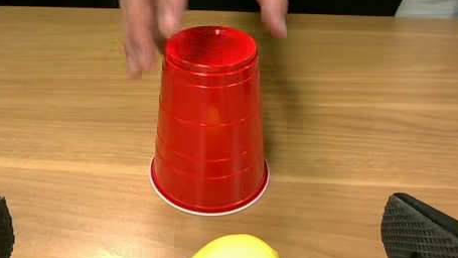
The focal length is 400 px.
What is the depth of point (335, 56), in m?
0.487
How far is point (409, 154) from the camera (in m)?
0.337
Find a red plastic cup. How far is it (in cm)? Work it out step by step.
Position in the image: (208, 169)
Edge pixels: (209, 26), (209, 214)
Span in pixels = 214 − 26 = 188 px
True span ≈ 13.4 cm
Distance = focal length × true span / span in pixels = 400 × 13.4 / 188 = 28.5 cm
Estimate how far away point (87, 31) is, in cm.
55.6
